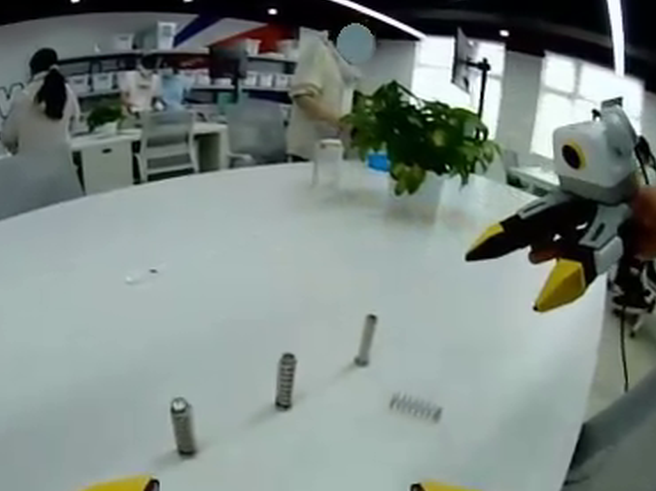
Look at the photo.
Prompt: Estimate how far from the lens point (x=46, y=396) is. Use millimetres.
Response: About 269 millimetres from the camera.

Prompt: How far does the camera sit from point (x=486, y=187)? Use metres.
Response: Around 1.685 metres.

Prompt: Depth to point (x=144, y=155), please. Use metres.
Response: 2.712 metres.

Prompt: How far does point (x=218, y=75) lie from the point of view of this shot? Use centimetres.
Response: Its depth is about 390.7 centimetres.

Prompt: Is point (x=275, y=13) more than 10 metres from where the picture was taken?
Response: No.

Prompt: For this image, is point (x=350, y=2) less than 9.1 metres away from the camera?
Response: Yes.

